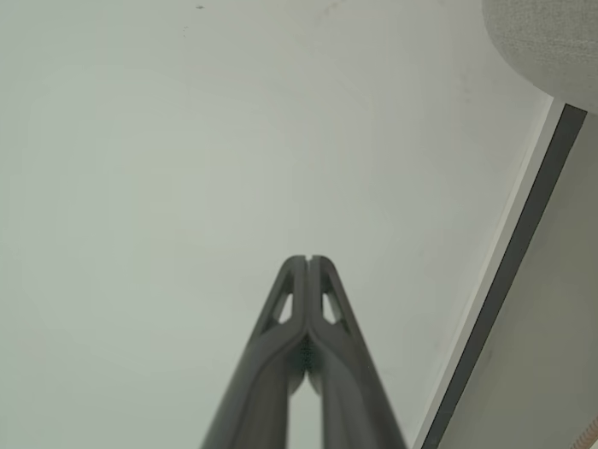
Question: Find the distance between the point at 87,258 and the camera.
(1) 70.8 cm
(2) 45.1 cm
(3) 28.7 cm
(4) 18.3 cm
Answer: (1) 70.8 cm

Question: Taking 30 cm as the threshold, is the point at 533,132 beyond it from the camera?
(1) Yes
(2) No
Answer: (1) Yes

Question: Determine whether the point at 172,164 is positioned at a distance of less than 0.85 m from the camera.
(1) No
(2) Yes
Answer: (2) Yes

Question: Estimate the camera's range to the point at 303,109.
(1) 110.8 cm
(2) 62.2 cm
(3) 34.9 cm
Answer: (2) 62.2 cm

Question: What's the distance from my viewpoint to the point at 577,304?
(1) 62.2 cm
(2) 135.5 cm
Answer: (1) 62.2 cm

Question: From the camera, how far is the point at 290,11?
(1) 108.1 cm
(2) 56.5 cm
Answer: (2) 56.5 cm

